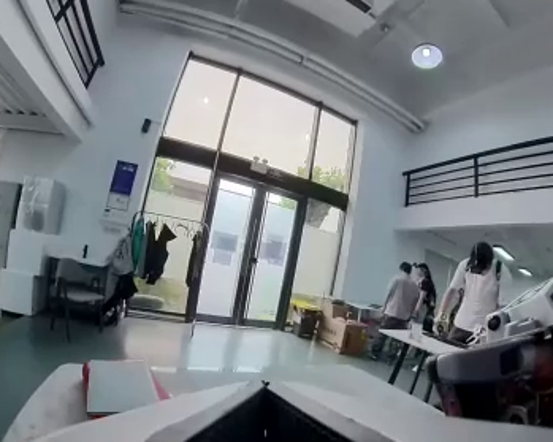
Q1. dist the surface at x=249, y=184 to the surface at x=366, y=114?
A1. 2.91 m.

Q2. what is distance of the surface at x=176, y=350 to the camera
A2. 2.18 m.

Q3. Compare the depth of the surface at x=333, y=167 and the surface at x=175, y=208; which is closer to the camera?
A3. The surface at x=175, y=208.

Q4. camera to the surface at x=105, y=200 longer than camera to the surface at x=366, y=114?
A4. No.

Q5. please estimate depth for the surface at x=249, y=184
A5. 3.89 m.

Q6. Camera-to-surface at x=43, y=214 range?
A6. 2.12 m.

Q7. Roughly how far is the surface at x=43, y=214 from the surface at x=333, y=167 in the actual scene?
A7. 4.64 m.

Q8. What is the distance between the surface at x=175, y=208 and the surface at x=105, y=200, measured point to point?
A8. 0.98 m.

